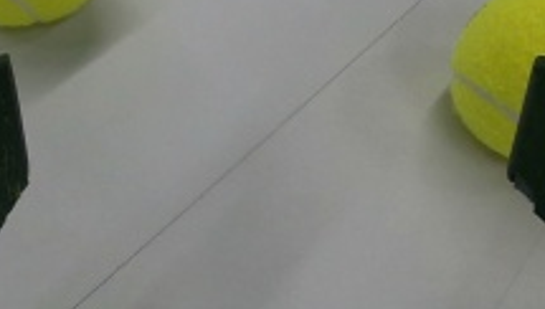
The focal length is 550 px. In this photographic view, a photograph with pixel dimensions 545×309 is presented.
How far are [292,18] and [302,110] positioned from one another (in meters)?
0.046

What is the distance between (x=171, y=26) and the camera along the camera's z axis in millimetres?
215

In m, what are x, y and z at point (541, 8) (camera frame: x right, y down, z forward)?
(0.081, -0.045, 0.171)

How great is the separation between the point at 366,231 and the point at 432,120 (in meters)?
0.058

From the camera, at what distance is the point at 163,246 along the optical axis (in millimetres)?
170

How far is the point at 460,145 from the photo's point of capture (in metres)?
0.212

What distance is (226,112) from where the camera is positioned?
20.0 cm

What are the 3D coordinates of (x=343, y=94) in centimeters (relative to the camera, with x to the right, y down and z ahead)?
(2.7, -2.3, 21.4)

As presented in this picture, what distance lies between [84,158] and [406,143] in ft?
0.380

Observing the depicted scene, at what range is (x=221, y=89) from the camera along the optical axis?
204mm

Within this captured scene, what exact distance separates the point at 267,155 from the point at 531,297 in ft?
0.319

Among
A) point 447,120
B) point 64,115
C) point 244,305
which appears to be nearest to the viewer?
point 244,305

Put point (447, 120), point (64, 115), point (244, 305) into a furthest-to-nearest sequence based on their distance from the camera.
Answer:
1. point (447, 120)
2. point (64, 115)
3. point (244, 305)

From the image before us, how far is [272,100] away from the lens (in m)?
0.207

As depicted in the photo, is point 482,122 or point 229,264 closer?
point 229,264

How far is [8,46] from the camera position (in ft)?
0.644

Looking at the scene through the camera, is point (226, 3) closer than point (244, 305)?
No

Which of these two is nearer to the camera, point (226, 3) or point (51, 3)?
point (51, 3)

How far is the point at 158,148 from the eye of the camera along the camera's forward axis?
0.187m

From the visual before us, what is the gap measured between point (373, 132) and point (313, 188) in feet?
0.116

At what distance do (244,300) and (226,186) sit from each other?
1.51 inches

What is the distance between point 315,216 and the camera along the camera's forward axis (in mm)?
185

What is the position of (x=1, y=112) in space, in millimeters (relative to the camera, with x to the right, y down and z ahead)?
(-44, -7, 85)
